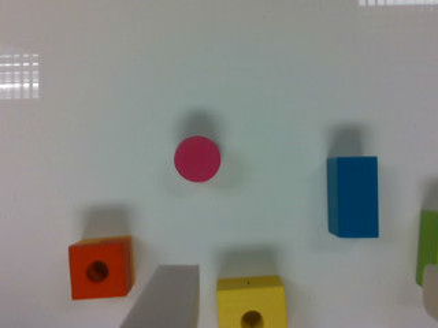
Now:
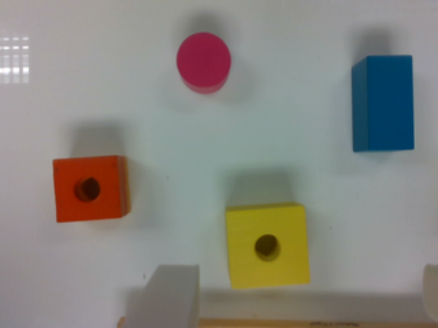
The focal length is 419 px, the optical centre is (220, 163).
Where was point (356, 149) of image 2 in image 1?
[331, 230]
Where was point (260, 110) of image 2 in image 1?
[247, 195]
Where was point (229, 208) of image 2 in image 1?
[220, 283]
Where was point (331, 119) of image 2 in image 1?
[309, 203]
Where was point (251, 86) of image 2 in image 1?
[239, 175]
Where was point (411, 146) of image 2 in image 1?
[376, 235]
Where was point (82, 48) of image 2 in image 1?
[94, 142]
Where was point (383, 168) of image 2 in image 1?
[355, 247]
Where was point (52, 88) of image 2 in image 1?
[67, 176]
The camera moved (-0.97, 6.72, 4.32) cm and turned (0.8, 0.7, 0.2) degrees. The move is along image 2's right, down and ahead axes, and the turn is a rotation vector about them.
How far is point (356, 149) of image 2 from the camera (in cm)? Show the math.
Match in image 1: (331, 230)
Lens distortion: small
Corrected for the turn = (331, 230) rotated by (-0.8, -0.7, -0.2) degrees = (326, 235)
Parallax in y = 235 - 149 = 86 px
Pixels from centre = 235 - 163 = 72 px
Depth = (focal length * move down - pixels from centre * move ahead) / parallax = (419 * 6.72 - 72 * 4.32) / 86 = (2815.68 - 311.04) / 86 = 2504.64 / 86 = 29.1 cm
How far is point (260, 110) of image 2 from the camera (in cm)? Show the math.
Match in image 1: (247, 195)
Lens distortion: small
Corrected for the turn = (247, 195) rotated by (-0.8, -0.7, -0.2) degrees = (242, 201)
Parallax in y = 201 - 110 = 91 px
Pixels from centre = 201 - 163 = 38 px
Depth = (focal length * move down - pixels from centre * move ahead) / parallax = (419 * 6.72 - 38 * 4.32) / 91 = (2815.68 - 164.16) / 91 = 2651.52 / 91 = 29.1 cm
